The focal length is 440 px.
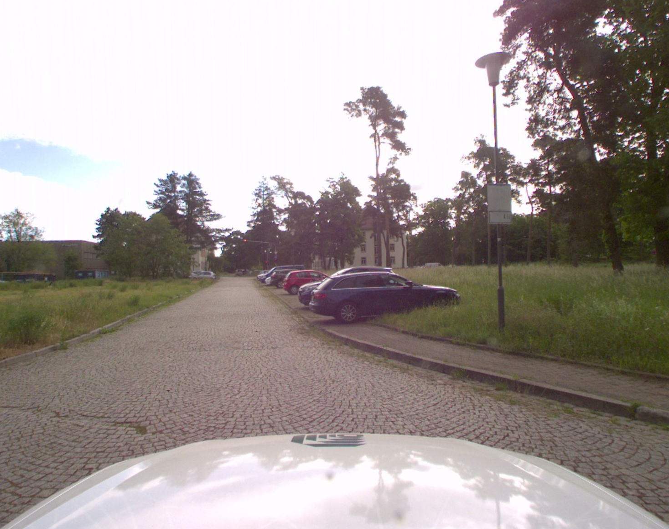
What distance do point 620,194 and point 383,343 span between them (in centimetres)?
2675

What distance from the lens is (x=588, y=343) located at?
697cm

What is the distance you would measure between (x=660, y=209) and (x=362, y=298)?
101ft

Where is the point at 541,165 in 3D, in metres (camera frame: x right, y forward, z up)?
(30.38, 66.46, 14.43)

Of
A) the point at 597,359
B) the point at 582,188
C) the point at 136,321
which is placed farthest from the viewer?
the point at 582,188

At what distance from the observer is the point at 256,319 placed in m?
14.4

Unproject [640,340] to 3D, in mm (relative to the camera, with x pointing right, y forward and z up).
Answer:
(4419, 6563, -1088)

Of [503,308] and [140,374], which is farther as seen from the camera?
[503,308]

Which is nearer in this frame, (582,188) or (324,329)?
(324,329)

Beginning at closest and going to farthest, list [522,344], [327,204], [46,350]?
[522,344], [46,350], [327,204]

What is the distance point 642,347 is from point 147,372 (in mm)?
7321

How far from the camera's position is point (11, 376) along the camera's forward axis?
7.11m

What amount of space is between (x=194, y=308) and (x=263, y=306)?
302 centimetres

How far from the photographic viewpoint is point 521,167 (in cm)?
6798

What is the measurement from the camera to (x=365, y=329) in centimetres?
1113

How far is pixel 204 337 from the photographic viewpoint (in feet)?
35.2

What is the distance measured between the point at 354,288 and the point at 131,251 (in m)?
62.2

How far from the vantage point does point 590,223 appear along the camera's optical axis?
2838cm

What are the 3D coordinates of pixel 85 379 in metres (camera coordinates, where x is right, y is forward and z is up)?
(-3.79, 6.57, -1.71)

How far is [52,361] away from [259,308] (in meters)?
10.4

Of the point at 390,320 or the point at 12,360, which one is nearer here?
the point at 12,360

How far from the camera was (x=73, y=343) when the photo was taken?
10509mm

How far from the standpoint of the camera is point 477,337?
27.5ft
